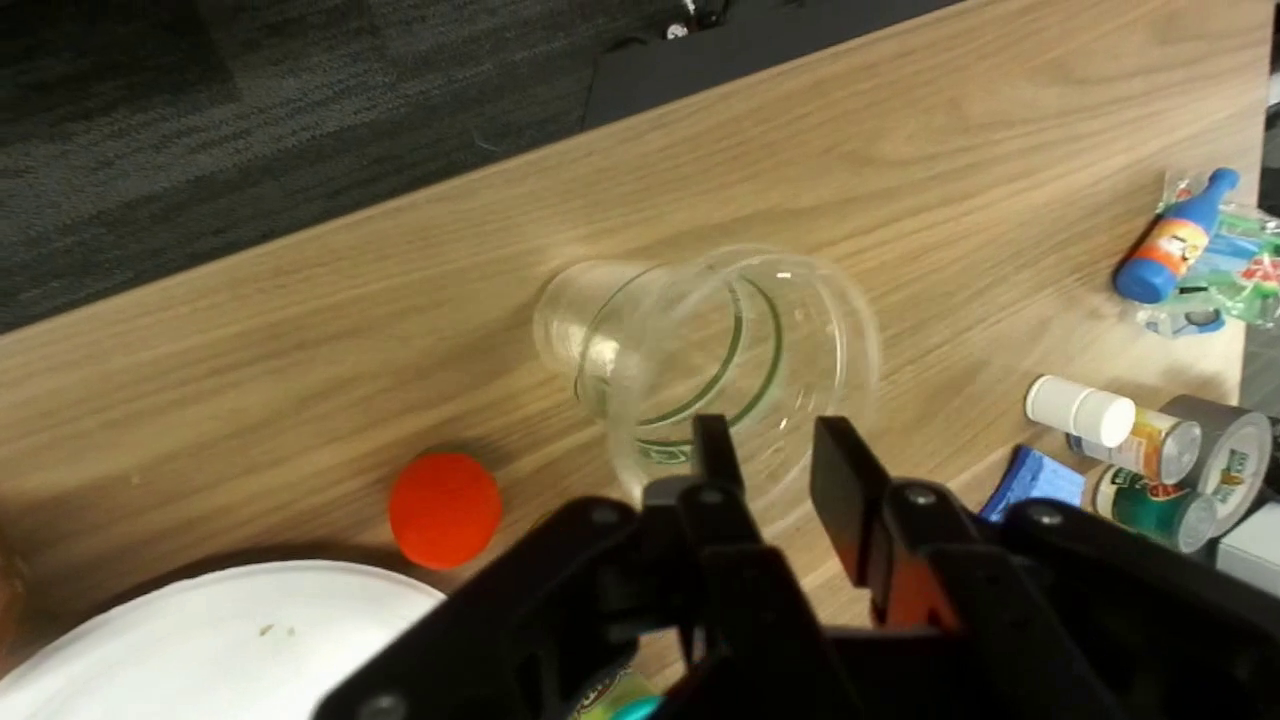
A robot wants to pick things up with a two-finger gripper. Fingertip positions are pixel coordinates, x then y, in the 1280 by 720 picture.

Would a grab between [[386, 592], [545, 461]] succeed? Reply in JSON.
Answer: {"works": false, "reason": "blocked"}

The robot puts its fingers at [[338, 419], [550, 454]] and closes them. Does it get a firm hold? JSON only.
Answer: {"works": false, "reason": "slips"}

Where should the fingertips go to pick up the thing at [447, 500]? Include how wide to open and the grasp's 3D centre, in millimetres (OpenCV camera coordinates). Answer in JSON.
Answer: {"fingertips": [[363, 535], [508, 455]], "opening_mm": 64, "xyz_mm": [-84, 54, 302]}

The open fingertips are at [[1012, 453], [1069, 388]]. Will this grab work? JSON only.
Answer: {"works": false, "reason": "finger_hits_object"}

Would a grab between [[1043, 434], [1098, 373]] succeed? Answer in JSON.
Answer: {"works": true}

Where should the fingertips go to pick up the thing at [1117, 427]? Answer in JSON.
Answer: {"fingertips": [[1057, 445], [1088, 369]]}

